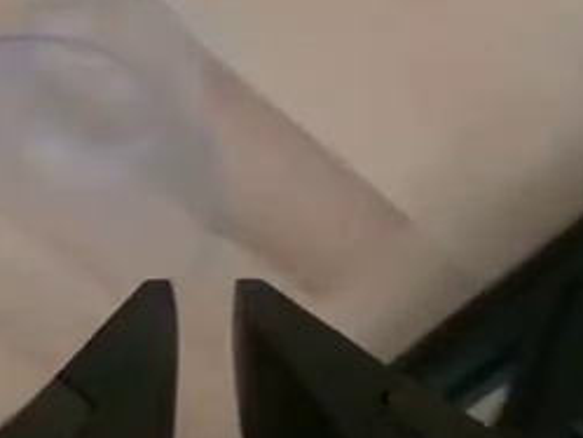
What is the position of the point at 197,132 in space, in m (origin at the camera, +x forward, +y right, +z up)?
(0.241, -0.030, 0.028)

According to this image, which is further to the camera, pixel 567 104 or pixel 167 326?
pixel 567 104

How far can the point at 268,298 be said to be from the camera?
10.0cm

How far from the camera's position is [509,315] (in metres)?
0.272

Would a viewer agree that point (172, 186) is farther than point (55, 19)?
Yes

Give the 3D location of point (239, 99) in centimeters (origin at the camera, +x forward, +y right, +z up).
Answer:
(23.7, -1.7, 3.7)

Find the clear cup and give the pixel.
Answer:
[43,125]

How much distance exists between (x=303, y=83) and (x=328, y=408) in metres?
0.176

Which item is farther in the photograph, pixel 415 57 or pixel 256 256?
pixel 256 256

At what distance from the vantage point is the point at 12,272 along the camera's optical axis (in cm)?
26.2

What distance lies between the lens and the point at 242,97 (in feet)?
0.777

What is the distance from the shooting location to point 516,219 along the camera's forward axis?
0.268m

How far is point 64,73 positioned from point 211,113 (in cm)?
4.8

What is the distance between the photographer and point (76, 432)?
63 millimetres

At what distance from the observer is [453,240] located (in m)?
0.270

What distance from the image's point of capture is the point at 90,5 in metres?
0.218

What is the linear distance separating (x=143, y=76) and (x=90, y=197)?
0.155 feet

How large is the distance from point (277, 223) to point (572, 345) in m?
0.094
